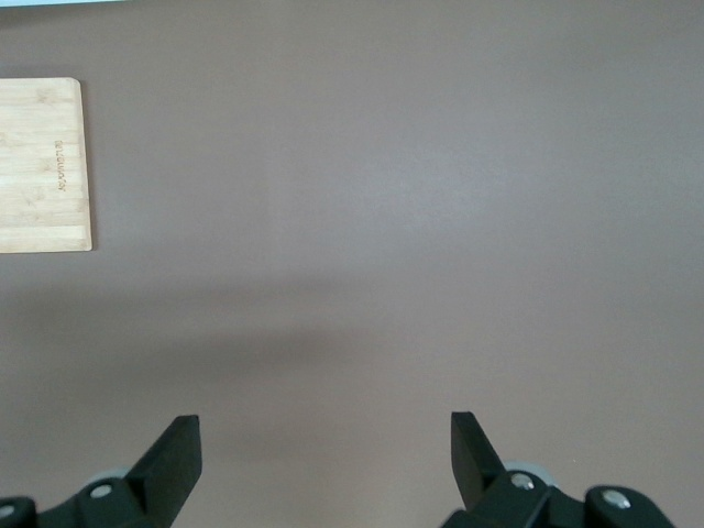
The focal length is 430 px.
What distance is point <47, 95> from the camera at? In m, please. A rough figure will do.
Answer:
About 0.59 metres
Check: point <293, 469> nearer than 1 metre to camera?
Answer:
Yes
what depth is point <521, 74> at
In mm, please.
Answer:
About 591 millimetres
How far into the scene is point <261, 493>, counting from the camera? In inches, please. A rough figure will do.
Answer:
About 25 inches
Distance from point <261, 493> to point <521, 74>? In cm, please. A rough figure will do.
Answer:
About 72 centimetres
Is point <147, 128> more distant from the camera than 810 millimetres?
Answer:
No
